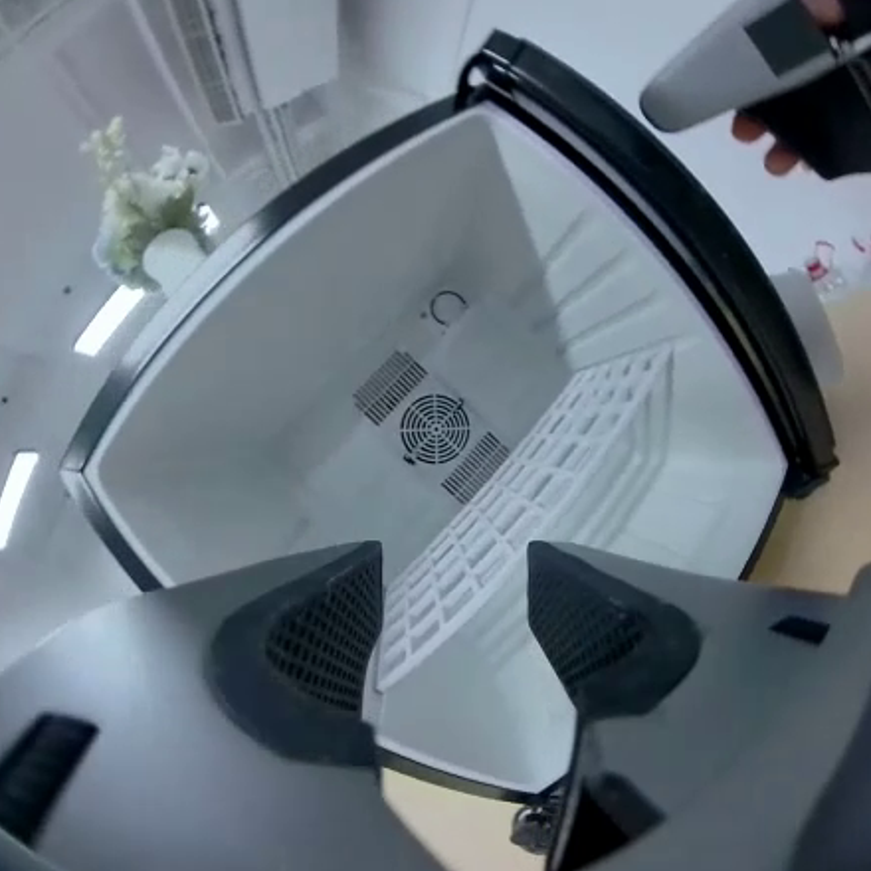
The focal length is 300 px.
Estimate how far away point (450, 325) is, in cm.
36.3
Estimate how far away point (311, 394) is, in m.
0.312
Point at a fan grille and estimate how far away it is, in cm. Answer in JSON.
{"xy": [436, 420], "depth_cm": 34.6}
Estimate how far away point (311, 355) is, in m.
0.251
